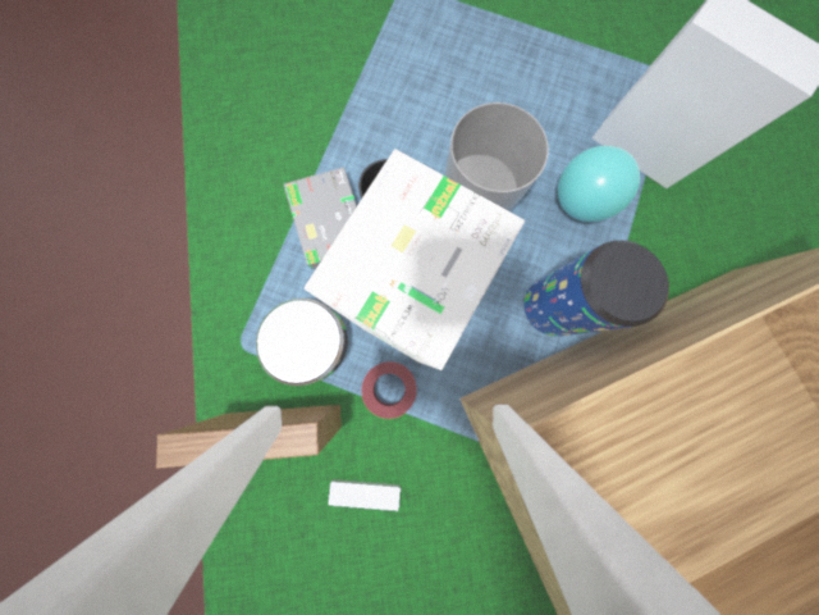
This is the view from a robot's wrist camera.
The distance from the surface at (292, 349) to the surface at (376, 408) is 100 millimetres.
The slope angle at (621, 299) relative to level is 0°.
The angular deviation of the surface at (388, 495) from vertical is 90°.
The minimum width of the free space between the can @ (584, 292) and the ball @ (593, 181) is 59 millimetres.
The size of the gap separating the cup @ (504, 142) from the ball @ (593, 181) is 34 millimetres.
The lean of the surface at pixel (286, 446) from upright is 90°.
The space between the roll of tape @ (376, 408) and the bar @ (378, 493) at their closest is 67 millimetres.
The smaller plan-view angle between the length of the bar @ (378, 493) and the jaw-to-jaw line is 5°.
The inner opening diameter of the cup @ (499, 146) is 88 millimetres.
